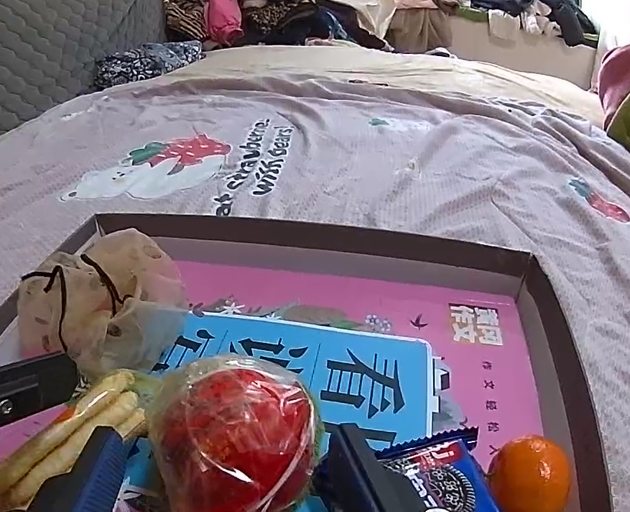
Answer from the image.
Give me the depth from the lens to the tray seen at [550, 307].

Its depth is about 22.0 cm.

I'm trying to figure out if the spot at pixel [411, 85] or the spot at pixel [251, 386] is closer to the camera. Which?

The spot at pixel [251, 386] is nearer the lens.

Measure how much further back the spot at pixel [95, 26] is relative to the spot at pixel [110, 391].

88.8 cm.

